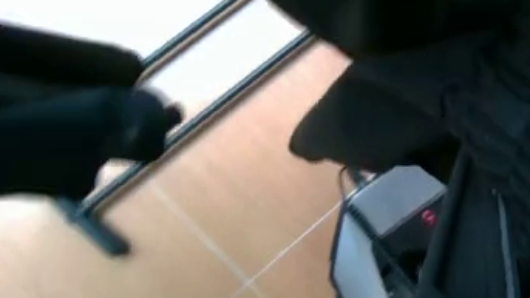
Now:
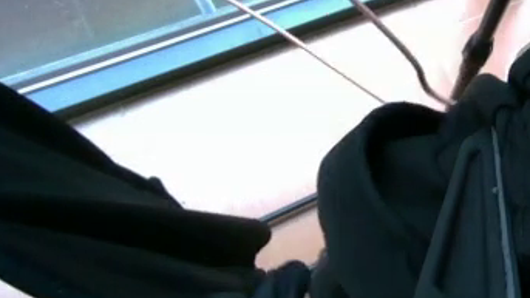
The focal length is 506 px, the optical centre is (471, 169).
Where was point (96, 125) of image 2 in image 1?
out of view
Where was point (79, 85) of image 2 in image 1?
out of view
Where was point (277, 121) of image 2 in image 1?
out of view
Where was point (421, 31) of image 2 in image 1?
out of view
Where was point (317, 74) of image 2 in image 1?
out of view
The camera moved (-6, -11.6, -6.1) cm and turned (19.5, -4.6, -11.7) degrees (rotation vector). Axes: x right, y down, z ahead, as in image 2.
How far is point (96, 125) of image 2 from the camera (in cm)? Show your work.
Same point in image 1: out of view, so can't triangulate
Depth ~ 124.4 cm
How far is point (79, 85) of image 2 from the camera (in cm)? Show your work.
Same point in image 1: out of view, so can't triangulate
Depth ~ 122.7 cm
